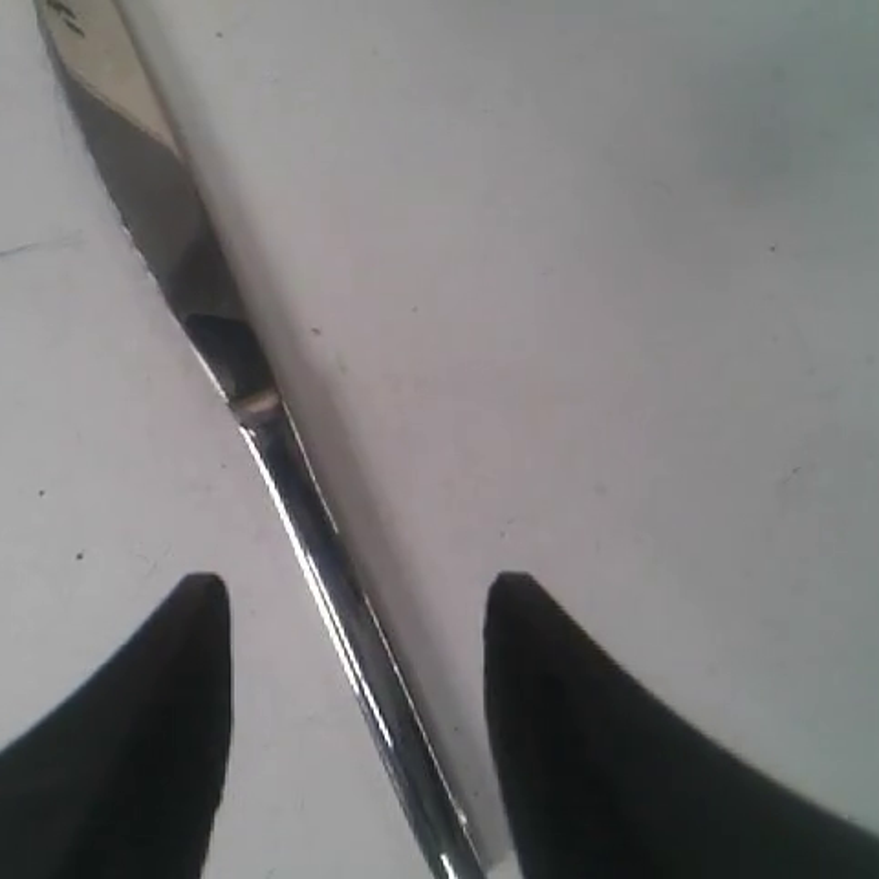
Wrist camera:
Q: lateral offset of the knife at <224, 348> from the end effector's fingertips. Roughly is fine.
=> Estimate: 3 cm left.
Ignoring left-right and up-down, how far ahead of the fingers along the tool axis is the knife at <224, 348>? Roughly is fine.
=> 7 cm.
